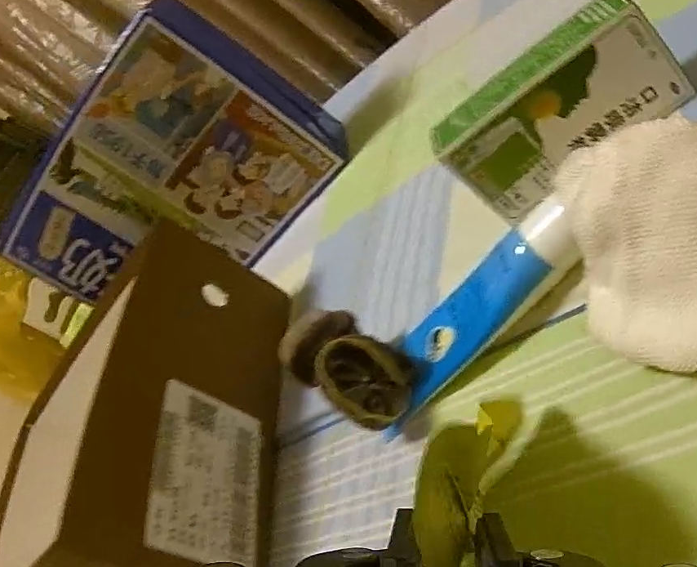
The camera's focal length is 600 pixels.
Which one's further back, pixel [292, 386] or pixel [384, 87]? pixel [384, 87]
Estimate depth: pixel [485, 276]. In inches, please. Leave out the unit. 10.3
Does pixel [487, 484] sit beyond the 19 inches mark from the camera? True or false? false
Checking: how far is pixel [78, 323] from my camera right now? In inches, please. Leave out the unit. 53.4
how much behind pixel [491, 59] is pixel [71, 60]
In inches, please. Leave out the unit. 51.2
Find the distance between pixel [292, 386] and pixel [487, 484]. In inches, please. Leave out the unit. 7.5
